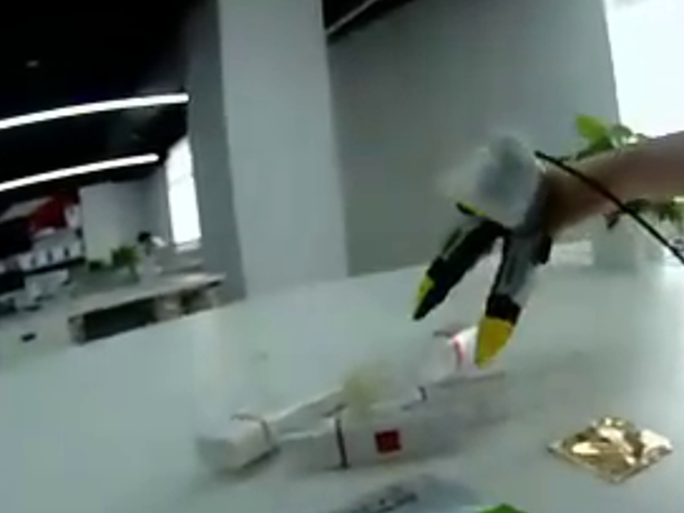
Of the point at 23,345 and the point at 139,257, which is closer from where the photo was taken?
the point at 23,345

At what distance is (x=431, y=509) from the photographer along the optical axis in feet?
0.81

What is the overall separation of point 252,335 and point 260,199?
90.98 inches

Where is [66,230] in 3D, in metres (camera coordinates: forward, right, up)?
(4.992, -2.822, 0.414)

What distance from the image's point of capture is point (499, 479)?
0.27 metres

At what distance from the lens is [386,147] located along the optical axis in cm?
378.2

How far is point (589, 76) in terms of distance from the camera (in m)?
2.46

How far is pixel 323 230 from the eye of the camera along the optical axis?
3271 millimetres

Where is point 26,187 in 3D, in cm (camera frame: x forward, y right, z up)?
(492.8, -332.0, 91.8)

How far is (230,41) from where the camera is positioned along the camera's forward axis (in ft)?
9.72

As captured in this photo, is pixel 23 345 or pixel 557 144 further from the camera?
pixel 557 144

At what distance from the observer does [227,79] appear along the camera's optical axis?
9.730 ft

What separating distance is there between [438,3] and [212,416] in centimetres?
342.5

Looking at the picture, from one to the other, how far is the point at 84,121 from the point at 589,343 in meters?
5.63

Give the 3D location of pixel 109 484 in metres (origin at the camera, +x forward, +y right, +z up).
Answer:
(0.337, -0.175, -0.154)

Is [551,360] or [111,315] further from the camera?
[111,315]

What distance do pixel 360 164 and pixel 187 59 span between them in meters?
1.52

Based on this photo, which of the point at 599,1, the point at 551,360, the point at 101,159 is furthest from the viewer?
the point at 101,159

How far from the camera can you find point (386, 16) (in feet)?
12.01

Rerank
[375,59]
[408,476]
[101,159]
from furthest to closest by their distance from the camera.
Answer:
1. [101,159]
2. [375,59]
3. [408,476]

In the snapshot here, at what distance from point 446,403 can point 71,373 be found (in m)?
0.66

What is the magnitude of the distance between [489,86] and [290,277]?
163.5 cm

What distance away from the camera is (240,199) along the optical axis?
3001 mm
